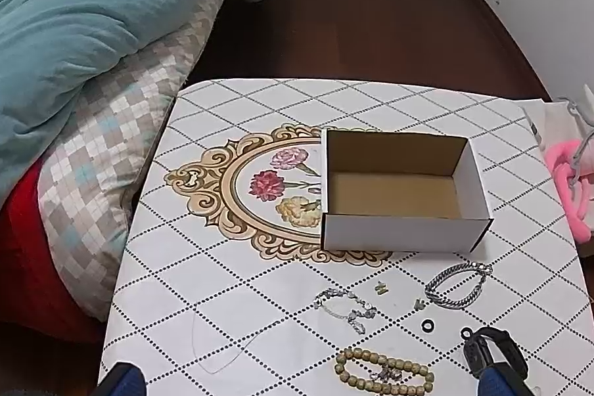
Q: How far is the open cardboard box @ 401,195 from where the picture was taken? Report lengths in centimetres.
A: 48.7 cm
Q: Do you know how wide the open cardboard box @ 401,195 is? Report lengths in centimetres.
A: 18.7 cm
